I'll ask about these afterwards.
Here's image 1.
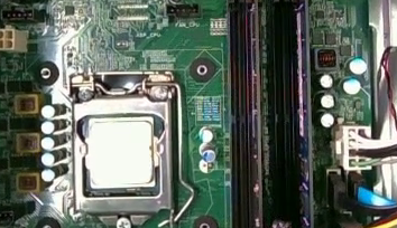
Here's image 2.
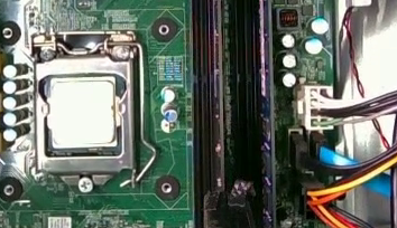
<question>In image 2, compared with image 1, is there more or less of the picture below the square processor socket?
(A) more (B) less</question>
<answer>(A) more</answer>
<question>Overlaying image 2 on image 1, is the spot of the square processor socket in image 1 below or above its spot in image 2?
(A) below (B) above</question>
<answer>(A) below</answer>
